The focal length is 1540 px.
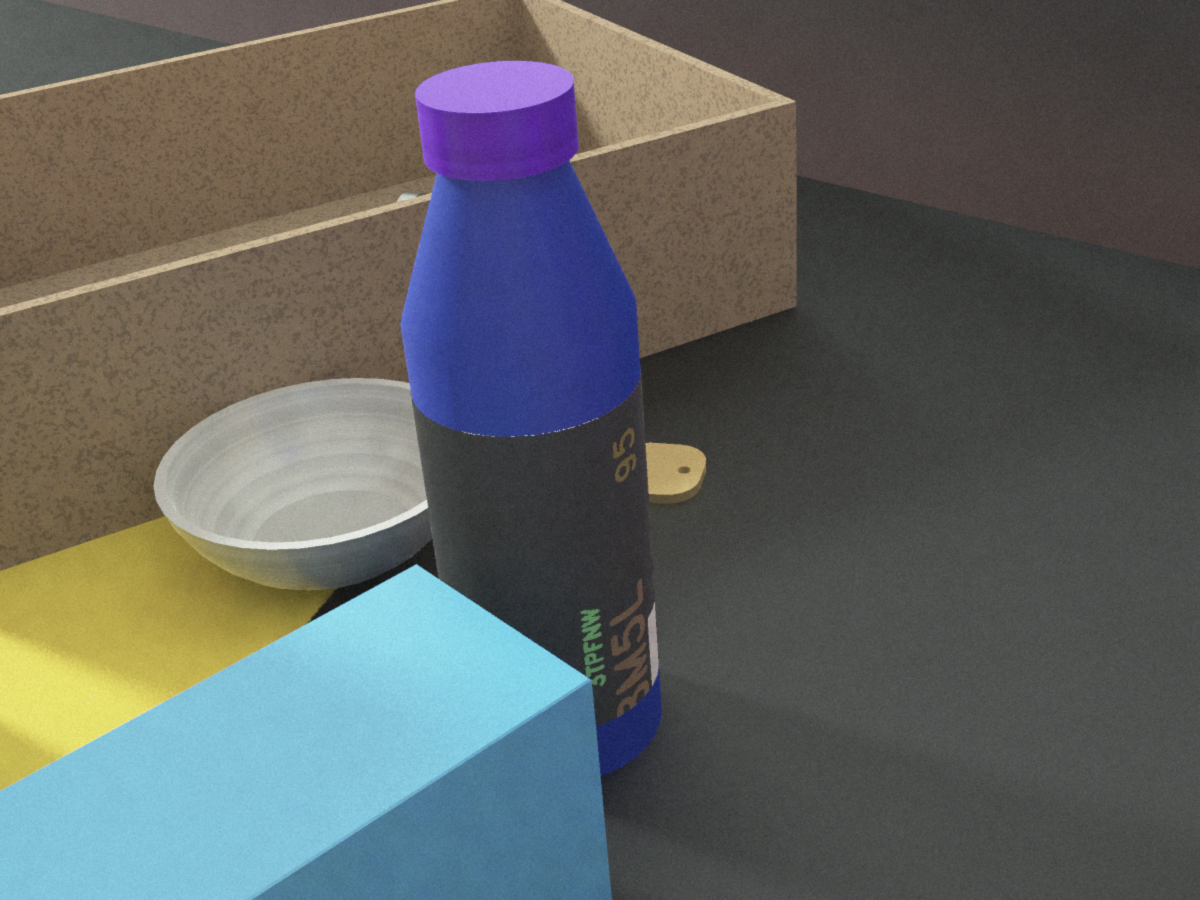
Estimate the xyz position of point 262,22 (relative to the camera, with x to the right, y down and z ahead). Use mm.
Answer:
(-233, -295, 1064)

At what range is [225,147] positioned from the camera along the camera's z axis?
2.039 feet

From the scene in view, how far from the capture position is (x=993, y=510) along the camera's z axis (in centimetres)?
43.2

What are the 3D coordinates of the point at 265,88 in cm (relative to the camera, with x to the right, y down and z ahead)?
(-13.4, -14.5, 61.9)

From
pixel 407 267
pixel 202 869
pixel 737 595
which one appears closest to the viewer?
pixel 202 869

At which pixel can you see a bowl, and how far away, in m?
(302, 484), 0.455 m

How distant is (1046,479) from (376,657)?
0.235 meters

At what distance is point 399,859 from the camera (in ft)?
0.836

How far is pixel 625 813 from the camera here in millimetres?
341

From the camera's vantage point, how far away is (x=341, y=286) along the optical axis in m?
0.454

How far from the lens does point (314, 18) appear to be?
3.360 feet

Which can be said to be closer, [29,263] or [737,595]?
[737,595]

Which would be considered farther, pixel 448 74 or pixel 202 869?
pixel 448 74

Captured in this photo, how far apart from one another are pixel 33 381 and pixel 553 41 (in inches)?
11.76

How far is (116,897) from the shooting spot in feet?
0.776

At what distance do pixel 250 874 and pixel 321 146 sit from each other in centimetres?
45.1

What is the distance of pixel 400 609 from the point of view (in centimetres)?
29.4
